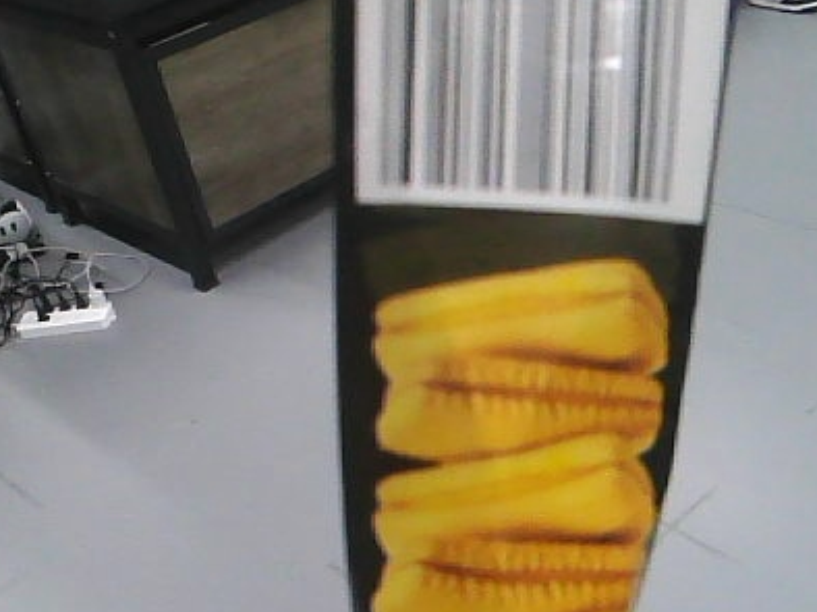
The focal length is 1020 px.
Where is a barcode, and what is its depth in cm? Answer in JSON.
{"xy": [509, 96], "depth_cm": 7.4}
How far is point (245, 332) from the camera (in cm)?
227.0
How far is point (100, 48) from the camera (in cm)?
213.2
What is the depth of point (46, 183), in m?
2.762
